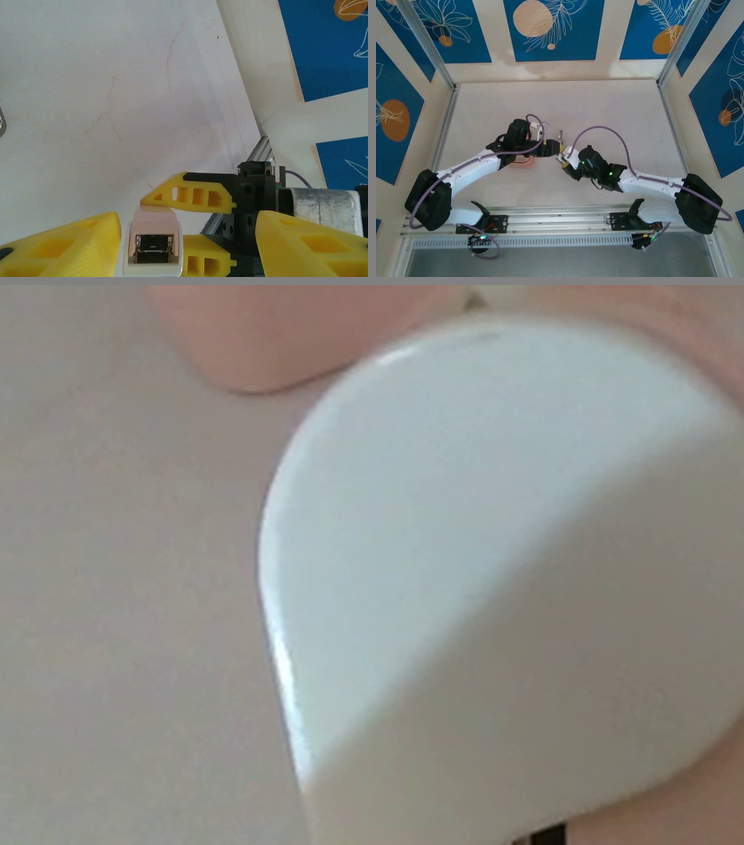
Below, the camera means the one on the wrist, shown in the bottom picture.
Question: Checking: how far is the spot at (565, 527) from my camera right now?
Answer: 0.053 m.

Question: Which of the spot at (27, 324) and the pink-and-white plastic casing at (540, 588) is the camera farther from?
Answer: The spot at (27, 324).

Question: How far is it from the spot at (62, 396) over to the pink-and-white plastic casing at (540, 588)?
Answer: 0.205 m.

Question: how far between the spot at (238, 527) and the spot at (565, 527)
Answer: 0.177 m.

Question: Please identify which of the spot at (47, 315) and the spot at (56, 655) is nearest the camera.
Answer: The spot at (56, 655).

